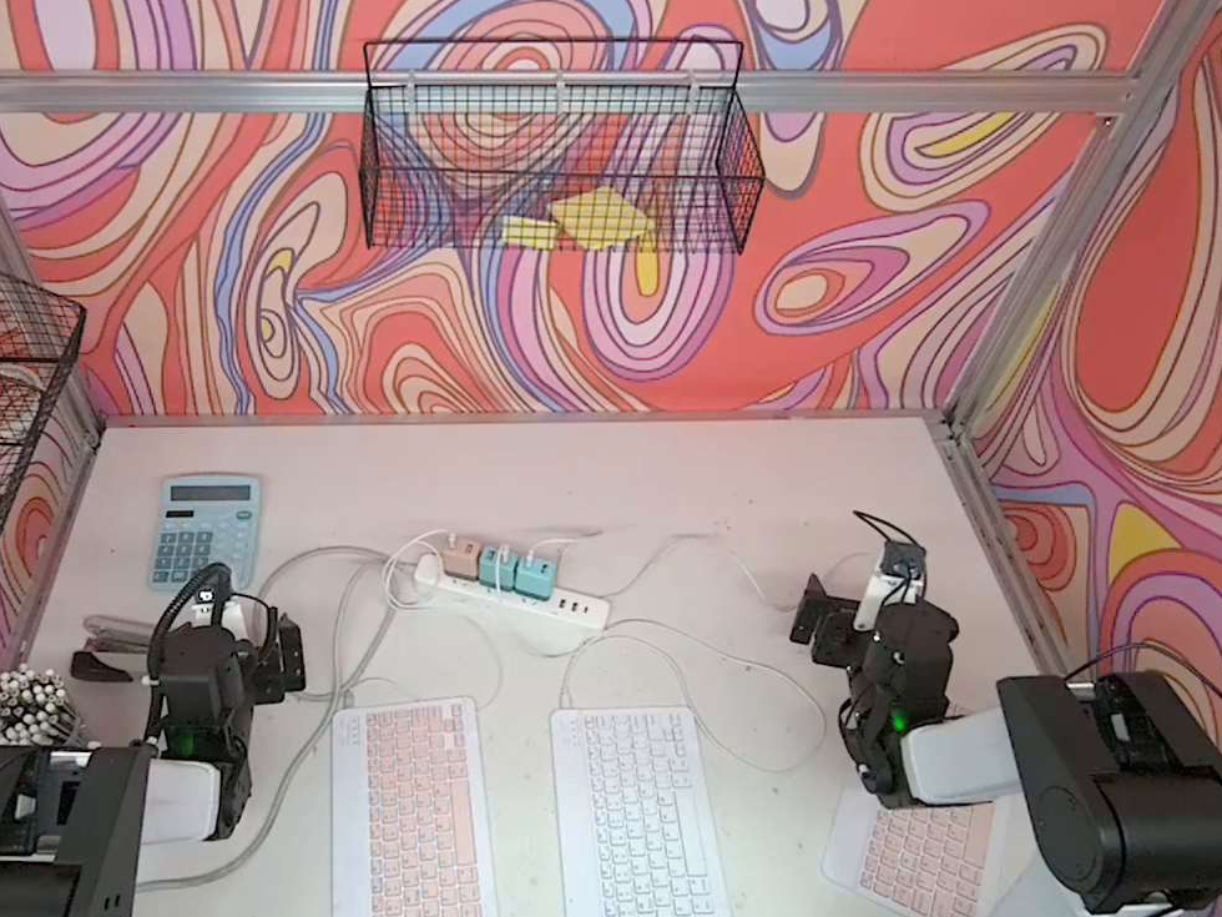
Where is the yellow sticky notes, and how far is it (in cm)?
(602, 216), 92.6 cm
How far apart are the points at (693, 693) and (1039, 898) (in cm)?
43.9
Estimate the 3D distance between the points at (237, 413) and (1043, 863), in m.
1.04
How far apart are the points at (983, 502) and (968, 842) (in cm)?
49.4
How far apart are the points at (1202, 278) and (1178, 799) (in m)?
0.59
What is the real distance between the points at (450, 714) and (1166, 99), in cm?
94.1
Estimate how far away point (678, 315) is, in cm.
115.8
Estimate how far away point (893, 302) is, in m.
1.14
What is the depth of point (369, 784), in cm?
90.8
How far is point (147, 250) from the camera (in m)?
1.07
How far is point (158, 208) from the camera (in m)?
1.03
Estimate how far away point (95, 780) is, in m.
0.50
